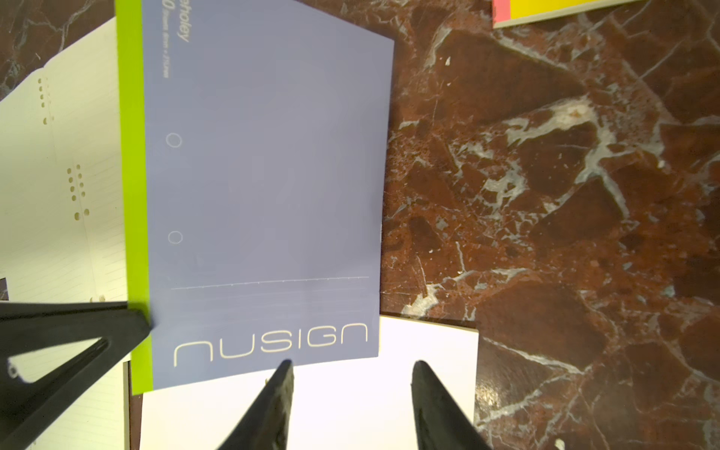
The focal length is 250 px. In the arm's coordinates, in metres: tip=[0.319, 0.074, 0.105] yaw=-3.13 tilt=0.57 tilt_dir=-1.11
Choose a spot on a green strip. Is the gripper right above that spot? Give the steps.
Green strip: at (126, 57)
Spot straight below the gripper: (389, 304)
Error right in the picture ≈ -0.110 m
Error up in the picture ≈ 0.126 m
Picture right, in the arm's axes = (cos(yaw), sin(yaw)) = (cos(-3.13), sin(-3.13)) = (-1.000, -0.012)
Picture up, in the arm's axes = (-sin(yaw), cos(yaw)) = (0.012, -1.000)
Move = error right × picture right + error up × picture up = -0.110 × (-1.000, -0.012) + 0.126 × (0.012, -1.000) = (0.112, -0.125) m
New position = tip + move = (0.319, 0.074) + (0.112, -0.125) = (0.431, -0.051) m
Length of the move = √(0.112² + (-0.125)²) = 0.168 m
Lined up (within 0.02 m)? 0.168 ≥ 0.02, so no
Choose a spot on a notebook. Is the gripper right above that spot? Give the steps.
Notebook: at (256, 83)
Spot straight below the gripper: (389, 304)
Error right in the picture ≈ -0.065 m
Error up in the picture ≈ 0.127 m
Picture right, in the arm's axes = (cos(yaw), sin(yaw)) = (cos(-3.13), sin(-3.13)) = (-1.000, -0.012)
Picture up, in the arm's axes = (-sin(yaw), cos(yaw)) = (0.012, -1.000)
Move = error right × picture right + error up × picture up = -0.065 × (-1.000, -0.012) + 0.127 × (0.012, -1.000) = (0.067, -0.126) m
New position = tip + move = (0.319, 0.074) + (0.067, -0.126) = (0.386, -0.052) m
Length of the move = √(0.067² + (-0.126)²) = 0.143 m
Lined up (within 0.02 m)? 0.143 ≥ 0.02, so no
